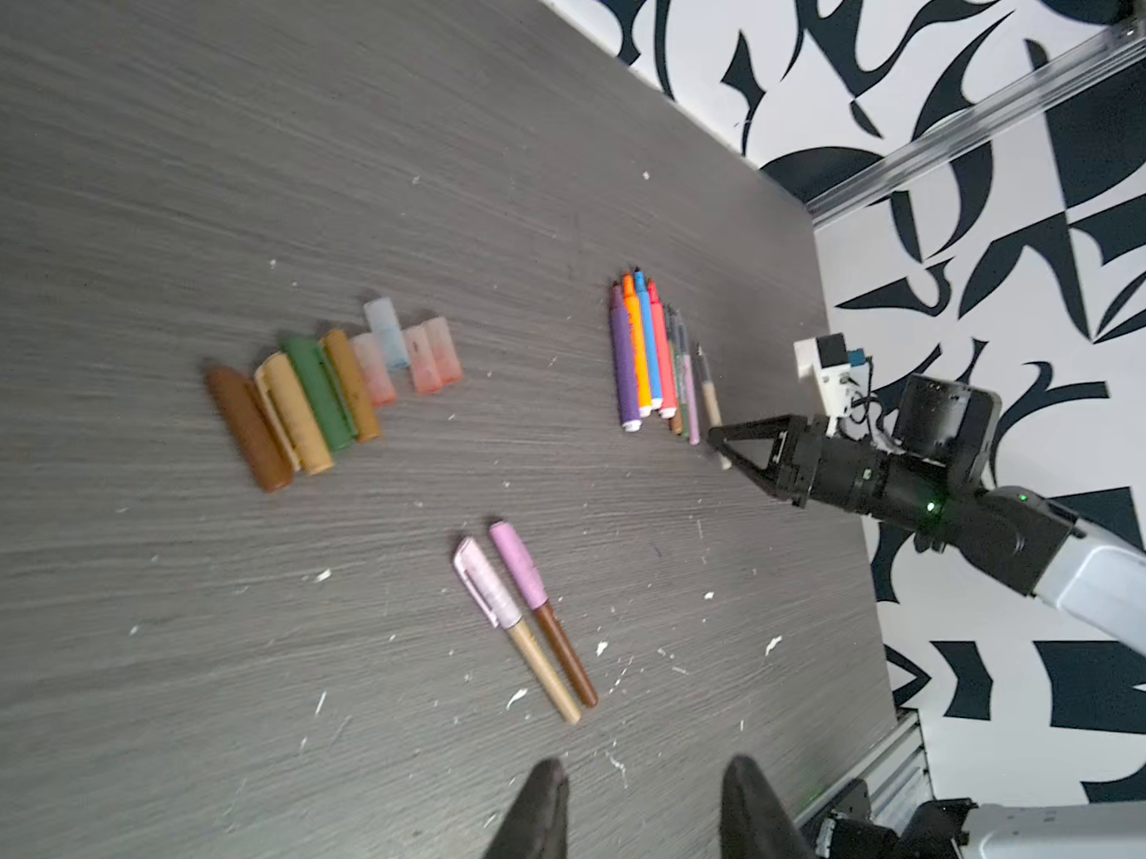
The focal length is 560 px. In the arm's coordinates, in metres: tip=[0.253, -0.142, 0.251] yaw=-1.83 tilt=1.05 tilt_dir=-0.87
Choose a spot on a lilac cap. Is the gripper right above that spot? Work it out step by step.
Lilac cap: at (513, 551)
Spot straight below the gripper: (260, 723)
Offset right in the image ≈ 0.119 m
Offset up in the image ≈ 0.090 m
Image right, in the arm's axes = (cos(yaw), sin(yaw)) = (cos(-1.83), sin(-1.83)) = (-0.256, -0.967)
Image up, in the arm's axes = (-sin(yaw), cos(yaw)) = (0.967, -0.256)
Move = offset right × image right + offset up × image up = 0.119 × (-0.256, -0.967) + 0.090 × (0.967, -0.256) = (0.057, -0.138) m
New position = tip + move = (0.253, -0.142) + (0.057, -0.138) = (0.310, -0.280) m
Distance to move = √(0.057² + (-0.138)²) = 0.149 m
Lined up (within 0.02 m)? 0.149 ≥ 0.02, so no
